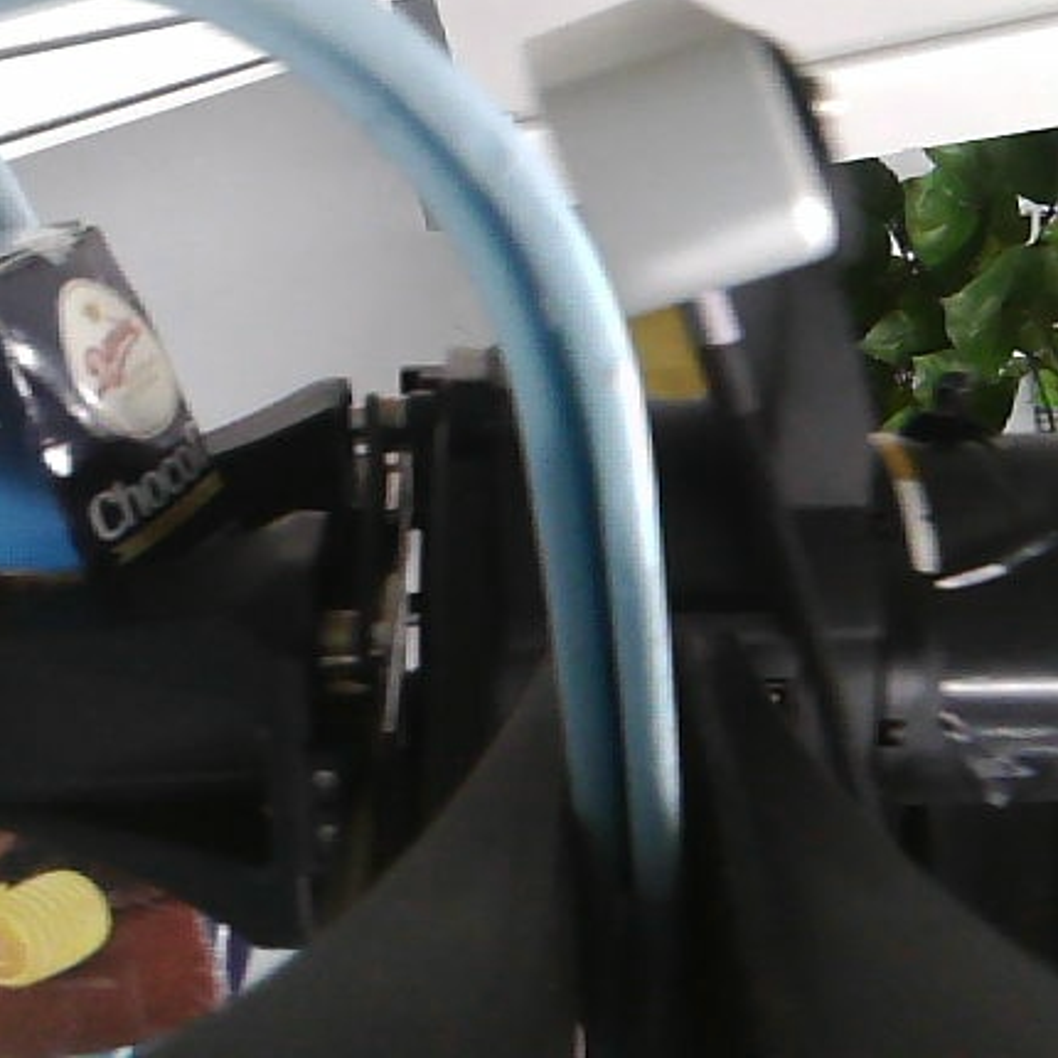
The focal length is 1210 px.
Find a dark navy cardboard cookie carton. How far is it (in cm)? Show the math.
Location: (40, 441)
Edge pixels: (25, 232), (53, 573)
Apparent span = sqrt((53 - 25)^2 + (573 - 232)^2) = 342 px
True span ≈ 4.4 cm
Distance from the camera = focal length * true span / apparent span = 1210 * 4.4 / 342 = 15.6 cm
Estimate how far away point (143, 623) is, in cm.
15.0
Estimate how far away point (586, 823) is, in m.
0.084
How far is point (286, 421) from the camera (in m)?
0.187
